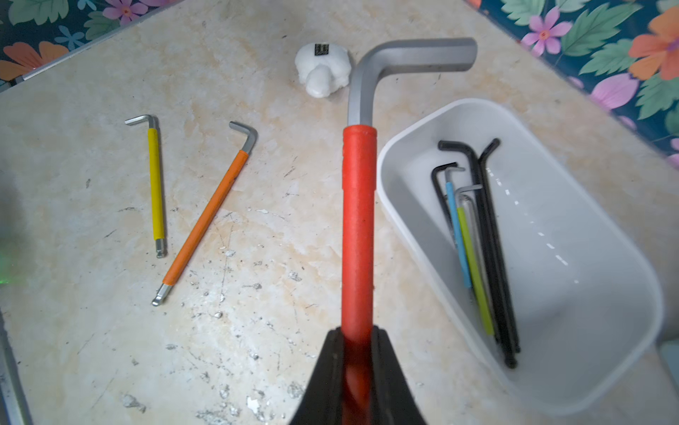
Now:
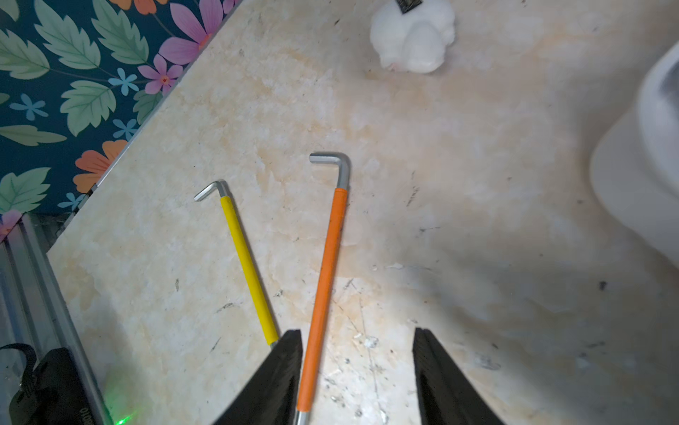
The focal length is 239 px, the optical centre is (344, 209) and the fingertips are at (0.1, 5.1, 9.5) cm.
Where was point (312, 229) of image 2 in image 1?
[215, 173]
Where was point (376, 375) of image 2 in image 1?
[225, 273]
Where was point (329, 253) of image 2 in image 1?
[220, 192]
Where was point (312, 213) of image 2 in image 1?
[219, 162]
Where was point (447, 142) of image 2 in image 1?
[322, 146]
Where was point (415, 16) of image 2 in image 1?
[321, 60]
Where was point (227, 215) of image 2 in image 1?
[150, 144]
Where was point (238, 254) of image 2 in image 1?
[150, 174]
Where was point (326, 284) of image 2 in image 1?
[210, 211]
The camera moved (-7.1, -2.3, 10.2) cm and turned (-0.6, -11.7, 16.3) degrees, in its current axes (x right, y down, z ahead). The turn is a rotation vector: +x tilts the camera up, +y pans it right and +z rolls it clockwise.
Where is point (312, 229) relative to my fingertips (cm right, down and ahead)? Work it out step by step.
In image 1: (215, 173)
Lens distortion: small
Corrected for the turn = (215, 173) rotated by (0.6, 11.7, -16.3) degrees = (267, 202)
Parallax in x = 267 - 312 = -45 px
Pixels from centre = 267 - 344 = -77 px
Depth = (focal length * move right - pixels from centre * move ahead) / parallax = (239 * (-7.1) - (-77) * 10.2) / (-45) = (-1696.9 - (-785.4)) / (-45) = -911.5 / (-45) = 20.3 cm
Right of the camera = (x - centre x) * depth / focal length = (312 - 344) * 20.3 / 239 = -2.7 cm
Down from the camera = (y - centre y) * depth / focal length = (229 - 209) * 20.3 / 239 = 1.7 cm
Offset = (right, down, depth) - fingertips = (-2.7, 1.7, 20.3) - (0.1, 5.1, 9.5) = (-2.8, -3.4, 10.8) cm
Between the fingers? no
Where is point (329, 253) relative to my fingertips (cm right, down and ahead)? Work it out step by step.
In image 1: (220, 192)
Lens distortion: small
Corrected for the turn = (220, 192) rotated by (0.6, 11.7, -16.3) degrees = (276, 217)
Parallax in x = 276 - 329 = -53 px
Pixels from centre = 276 - 344 = -68 px
Depth = (focal length * move right - pixels from centre * move ahead) / parallax = (239 * (-7.1) - (-68) * 10.2) / (-53) = (-1696.9 - (-693.6)) / (-53) = -1003.3 / (-53) = 18.9 cm
Right of the camera ≈ -1.2 cm
Down from the camera ≈ 3.3 cm
Offset = (right, down, depth) - fingertips = (-1.2, 3.3, 18.9) - (0.1, 5.1, 9.5) = (-1.3, -1.8, 9.4) cm
Between the fingers? no
